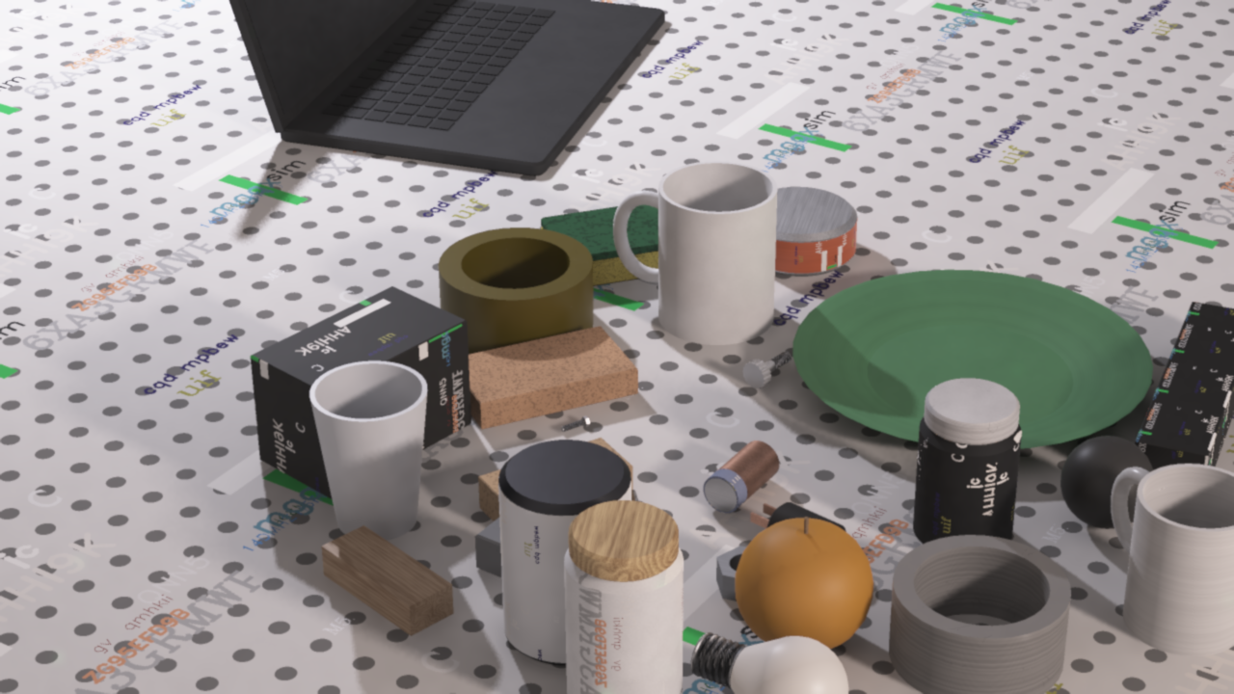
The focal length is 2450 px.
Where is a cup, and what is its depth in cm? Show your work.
Location: (372, 443)
Endpoints: (357, 527), (370, 362)
Apparent span = √((370 − 357)² + (527 − 362)²) = 166 px
True span ≈ 10.1 cm
Depth = focal length × true span / apparent span = 2450 × 10.1 / 166 = 149.1 cm
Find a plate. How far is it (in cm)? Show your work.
Location: (975, 334)
Endpoints: (793, 344), (1152, 370)
Apparent span = √((1152 − 793)² + (370 − 344)²) = 360 px
True span ≈ 23.9 cm
Depth = focal length × true span / apparent span = 2450 × 23.9 / 360 = 162.7 cm
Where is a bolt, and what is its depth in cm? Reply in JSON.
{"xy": [763, 369], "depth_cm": 164.0}
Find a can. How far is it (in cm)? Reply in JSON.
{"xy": [813, 231], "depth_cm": 177.2}
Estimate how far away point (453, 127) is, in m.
1.985
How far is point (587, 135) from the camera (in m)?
1.999
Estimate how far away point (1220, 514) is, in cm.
141.4
